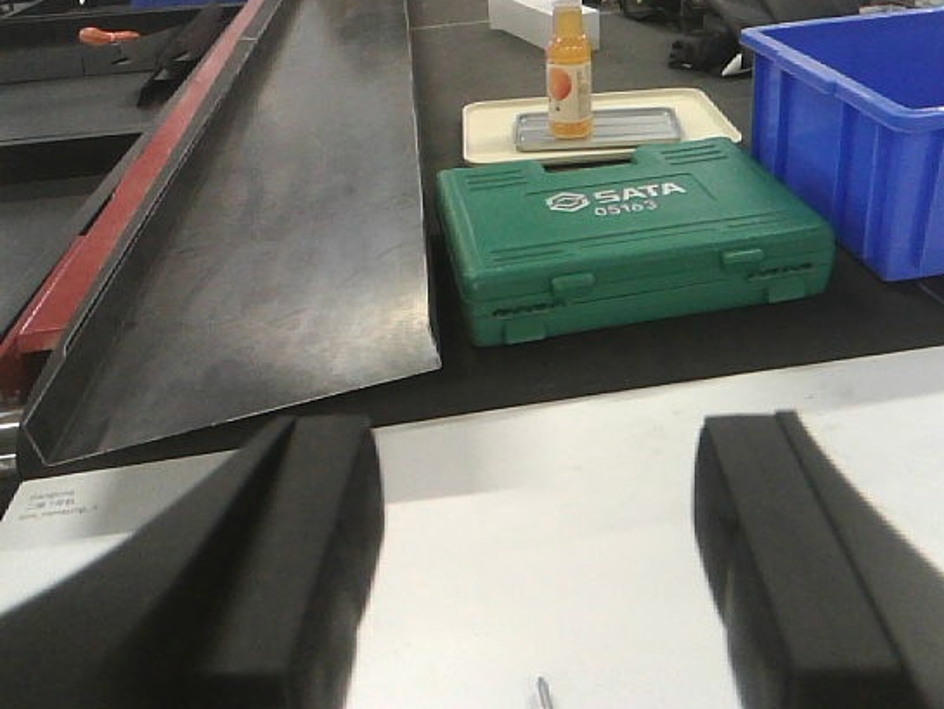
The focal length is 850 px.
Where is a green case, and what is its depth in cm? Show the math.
Position in the image: (633, 233)
Opposite edges: (453, 261), (805, 205)
Span in the image = √((805 − 453)² + (261 − 205)²) = 356 px
Real span ≈ 33.0 cm
Distance from the camera = focal length × real span / span in the image = 850 × 33.0 / 356 = 78.8 cm
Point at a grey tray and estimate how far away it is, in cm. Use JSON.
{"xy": [589, 132], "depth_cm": 118.6}
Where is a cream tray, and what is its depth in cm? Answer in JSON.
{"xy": [702, 120], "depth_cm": 122.4}
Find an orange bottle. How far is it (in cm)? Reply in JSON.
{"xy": [567, 42], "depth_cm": 113.5}
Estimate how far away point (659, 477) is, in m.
0.65
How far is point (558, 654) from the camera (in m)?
0.52
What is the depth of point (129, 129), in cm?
146.6
